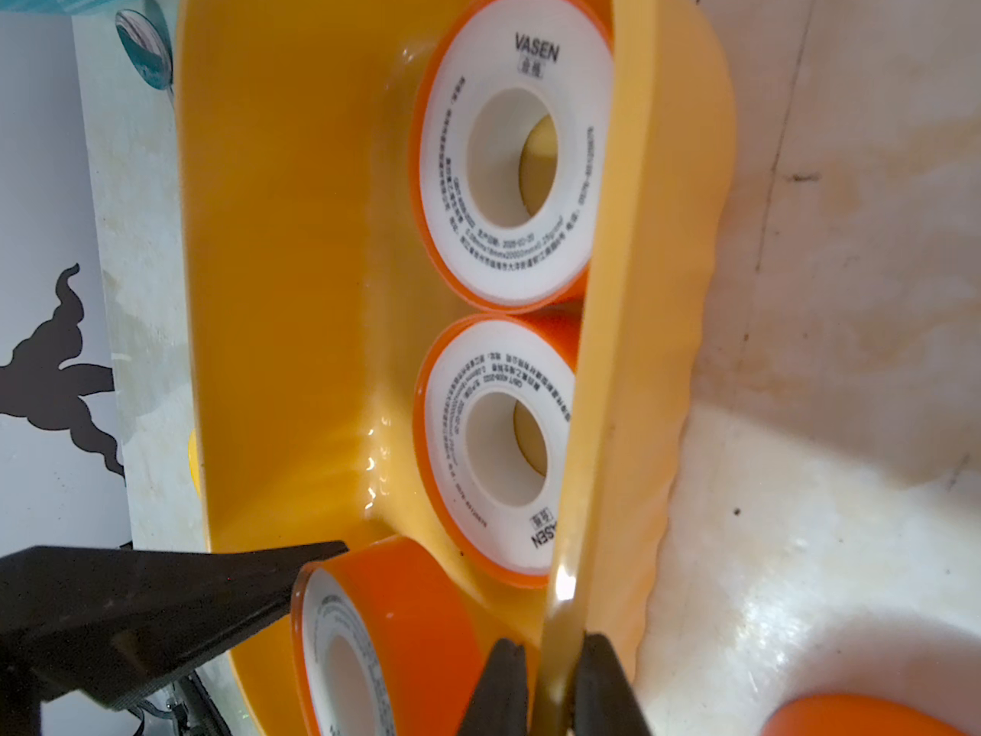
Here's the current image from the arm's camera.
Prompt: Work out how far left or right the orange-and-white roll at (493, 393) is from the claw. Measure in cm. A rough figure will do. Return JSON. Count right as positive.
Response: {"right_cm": -2}

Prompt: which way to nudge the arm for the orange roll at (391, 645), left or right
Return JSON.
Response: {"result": "left"}

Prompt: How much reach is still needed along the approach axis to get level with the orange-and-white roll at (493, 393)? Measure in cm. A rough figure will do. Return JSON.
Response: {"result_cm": 7}

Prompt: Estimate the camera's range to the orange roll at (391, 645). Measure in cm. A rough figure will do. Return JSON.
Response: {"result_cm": 12}

